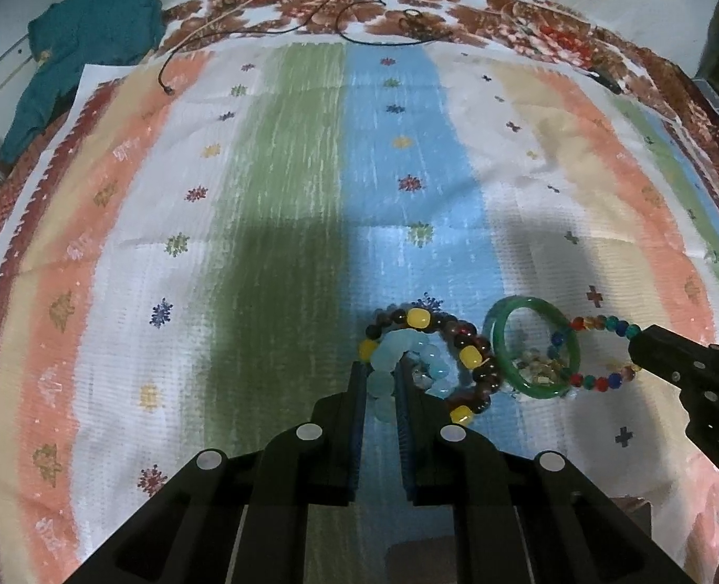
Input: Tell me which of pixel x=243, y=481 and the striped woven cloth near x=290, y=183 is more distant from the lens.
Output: striped woven cloth near x=290, y=183
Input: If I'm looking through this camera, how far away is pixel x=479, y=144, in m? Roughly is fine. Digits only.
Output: 0.29
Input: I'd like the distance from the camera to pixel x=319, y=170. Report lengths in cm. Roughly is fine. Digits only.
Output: 27
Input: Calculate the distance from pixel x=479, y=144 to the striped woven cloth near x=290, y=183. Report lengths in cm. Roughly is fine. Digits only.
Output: 19
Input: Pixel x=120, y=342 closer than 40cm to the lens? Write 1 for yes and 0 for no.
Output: 1
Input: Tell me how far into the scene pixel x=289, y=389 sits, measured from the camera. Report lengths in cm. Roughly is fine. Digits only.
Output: 18
